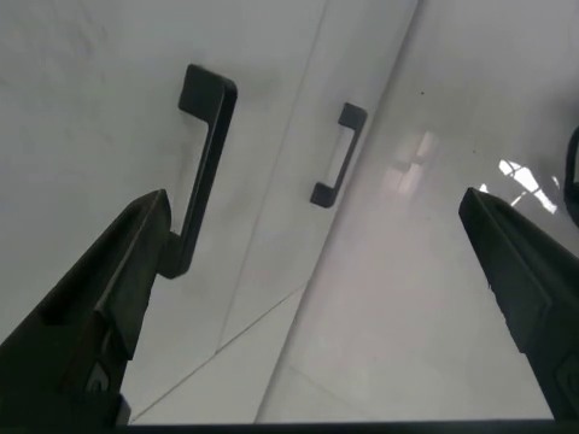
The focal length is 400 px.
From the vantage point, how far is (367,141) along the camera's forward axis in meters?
0.588

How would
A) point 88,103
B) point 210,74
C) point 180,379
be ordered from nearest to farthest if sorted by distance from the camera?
point 88,103 → point 210,74 → point 180,379

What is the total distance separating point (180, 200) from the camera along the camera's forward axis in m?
0.221

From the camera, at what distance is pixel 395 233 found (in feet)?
1.940

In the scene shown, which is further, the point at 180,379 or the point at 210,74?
the point at 180,379

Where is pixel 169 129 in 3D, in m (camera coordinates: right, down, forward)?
(-0.058, -0.042, 0.192)

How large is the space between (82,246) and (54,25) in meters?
0.091

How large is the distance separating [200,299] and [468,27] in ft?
1.571

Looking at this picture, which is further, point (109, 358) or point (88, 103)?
point (88, 103)

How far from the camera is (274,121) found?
271mm

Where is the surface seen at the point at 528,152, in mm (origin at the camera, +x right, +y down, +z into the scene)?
(303, -82, 505)

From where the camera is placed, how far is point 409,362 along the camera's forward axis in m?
0.614

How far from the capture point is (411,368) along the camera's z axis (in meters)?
0.613

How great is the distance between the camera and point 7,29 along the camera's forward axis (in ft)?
0.388

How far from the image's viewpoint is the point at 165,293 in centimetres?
24.8

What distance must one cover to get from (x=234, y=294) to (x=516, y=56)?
17.79 inches

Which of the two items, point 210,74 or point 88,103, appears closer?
point 88,103

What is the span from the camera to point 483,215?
11.5cm

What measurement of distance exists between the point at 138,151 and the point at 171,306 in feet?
0.396

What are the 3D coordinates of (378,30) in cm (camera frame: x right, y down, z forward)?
(8.1, -17.0, 36.5)

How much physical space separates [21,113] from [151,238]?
6.7 cm

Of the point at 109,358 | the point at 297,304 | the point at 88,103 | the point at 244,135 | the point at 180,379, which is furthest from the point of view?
the point at 297,304

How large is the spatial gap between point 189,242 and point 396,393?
54.3 centimetres
